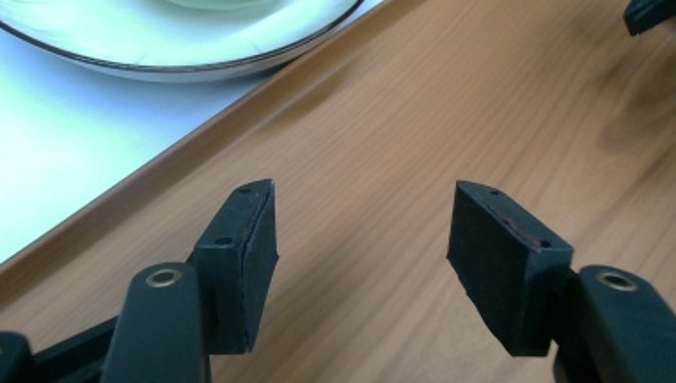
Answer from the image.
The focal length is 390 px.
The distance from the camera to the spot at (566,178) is 23.3cm.
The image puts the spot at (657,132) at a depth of 25.8cm.
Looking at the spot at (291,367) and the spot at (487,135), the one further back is the spot at (487,135).
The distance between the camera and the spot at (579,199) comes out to 22.8cm.
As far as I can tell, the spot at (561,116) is 25.3cm from the camera.
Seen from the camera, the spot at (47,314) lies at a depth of 14.7cm.
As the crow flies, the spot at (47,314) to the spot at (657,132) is 35.4cm.
